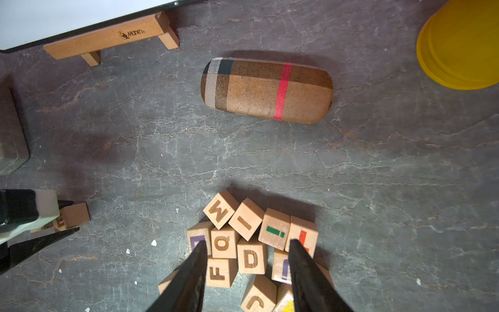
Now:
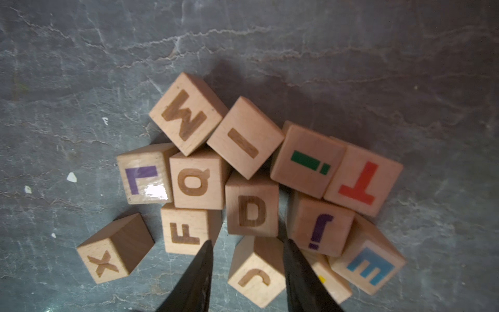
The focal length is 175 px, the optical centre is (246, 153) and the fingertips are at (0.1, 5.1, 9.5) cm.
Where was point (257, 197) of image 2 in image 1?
[253, 250]
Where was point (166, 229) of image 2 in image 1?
[207, 270]
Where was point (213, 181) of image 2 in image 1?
[231, 242]
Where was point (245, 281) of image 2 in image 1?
[250, 305]
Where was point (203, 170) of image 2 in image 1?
[226, 237]
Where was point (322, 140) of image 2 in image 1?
[279, 221]
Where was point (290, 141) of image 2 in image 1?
[265, 221]
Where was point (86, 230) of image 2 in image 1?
[156, 278]
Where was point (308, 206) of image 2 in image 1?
[278, 255]
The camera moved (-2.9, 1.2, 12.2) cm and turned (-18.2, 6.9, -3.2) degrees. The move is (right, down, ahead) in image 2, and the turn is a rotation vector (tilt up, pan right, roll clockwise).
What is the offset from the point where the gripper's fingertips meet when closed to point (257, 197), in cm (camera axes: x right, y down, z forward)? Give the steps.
In image 1: (253, 250)
Lens distortion: small, but non-square pixels can throw off triangulation
Depth by eye ~ 9.9 cm
Right of the camera ~ 0.6 cm
Down from the camera ~ 2.3 cm
Offset = (right, down, depth) - fingertips = (0.6, 2.3, 9.9) - (0.1, 5.1, 9.5) = (0.5, -2.8, 0.4) cm
Between the fingers? no
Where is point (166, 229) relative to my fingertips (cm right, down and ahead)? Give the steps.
In image 1: (207, 270)
Lens distortion: small, but non-square pixels can throw off triangulation
Depth by eye ~ 11.0 cm
Right of the camera ~ -5.0 cm
Down from the camera ~ 4.5 cm
Offset = (right, down, depth) - fingertips = (-5.0, 4.5, 11.0) - (0.1, 5.1, 9.5) = (-5.1, -0.6, 1.5) cm
Between the fingers? no
